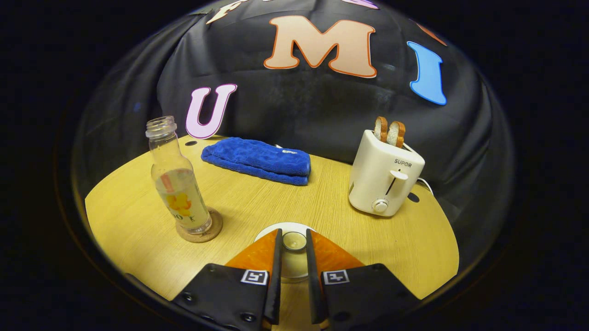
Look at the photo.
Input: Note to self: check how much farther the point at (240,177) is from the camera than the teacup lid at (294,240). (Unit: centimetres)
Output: 21.5
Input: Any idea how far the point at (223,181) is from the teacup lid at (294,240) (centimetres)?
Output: 26.0
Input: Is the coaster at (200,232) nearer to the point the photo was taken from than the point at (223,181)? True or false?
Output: true
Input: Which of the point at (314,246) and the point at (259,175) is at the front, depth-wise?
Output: point at (314,246)
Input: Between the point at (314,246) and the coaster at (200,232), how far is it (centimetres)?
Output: 17.6
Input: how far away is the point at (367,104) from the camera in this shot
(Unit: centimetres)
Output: 38.0
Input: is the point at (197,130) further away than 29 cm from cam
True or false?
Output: true
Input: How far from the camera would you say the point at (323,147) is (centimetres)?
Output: 51.2
